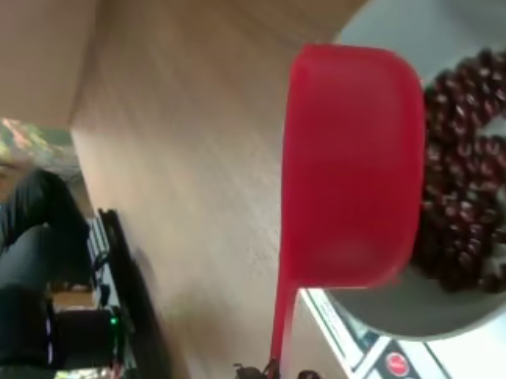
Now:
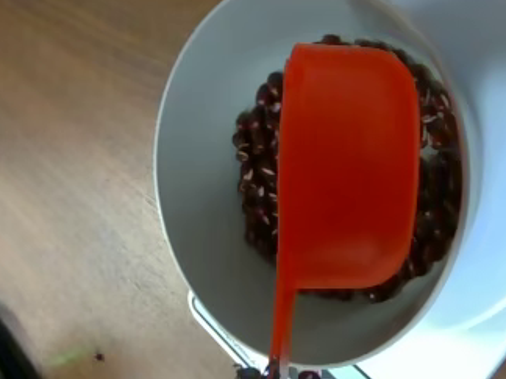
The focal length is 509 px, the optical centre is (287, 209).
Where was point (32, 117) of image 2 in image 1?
[204, 93]
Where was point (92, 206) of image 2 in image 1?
[235, 178]
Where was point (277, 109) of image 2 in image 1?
hidden
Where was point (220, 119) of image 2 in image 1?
hidden
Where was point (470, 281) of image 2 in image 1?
out of view
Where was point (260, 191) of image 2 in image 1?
hidden
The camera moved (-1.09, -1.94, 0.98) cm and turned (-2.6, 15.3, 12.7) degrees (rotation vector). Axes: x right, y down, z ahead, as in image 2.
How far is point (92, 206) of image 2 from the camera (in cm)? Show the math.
In image 1: (235, 178)
Lens distortion: small
Without the rotation = (235, 178) rotated by (2.6, -15.3, -12.7) degrees = (82, 181)
Shift in y = 181 - 206 = -25 px
Pixels from centre = 181 - 209 = -28 px
Depth = (focal length · move down - pixels from centre · move ahead) / shift = (509 · (-1.94) - (-28) · 0.98) / (-25) = (-987.46 - (-27.44)) / (-25) = -960.02 / (-25) = 38.4 cm
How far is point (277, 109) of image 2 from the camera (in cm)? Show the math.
In image 1: hidden, so can't triangulate
Depth by eye ≈ 18.9 cm
